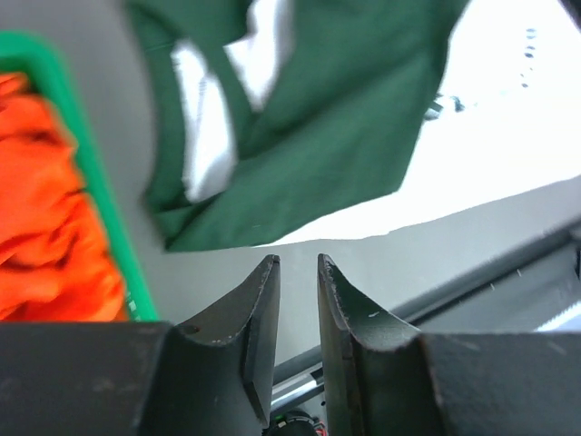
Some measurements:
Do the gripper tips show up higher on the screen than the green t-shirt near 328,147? No.
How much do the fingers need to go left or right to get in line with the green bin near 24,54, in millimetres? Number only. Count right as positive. -139
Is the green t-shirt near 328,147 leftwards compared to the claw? No.
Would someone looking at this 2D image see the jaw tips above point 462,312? Yes.
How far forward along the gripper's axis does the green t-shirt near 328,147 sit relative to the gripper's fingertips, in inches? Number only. 6.1
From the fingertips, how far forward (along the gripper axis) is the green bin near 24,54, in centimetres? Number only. 9.6
